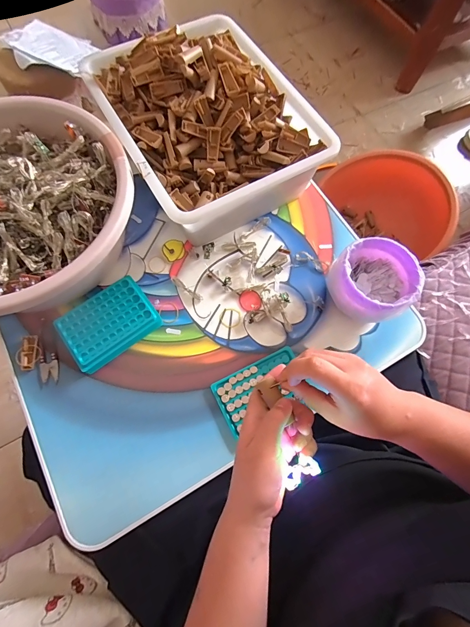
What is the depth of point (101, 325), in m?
0.454
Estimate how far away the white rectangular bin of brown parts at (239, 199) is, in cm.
52.3
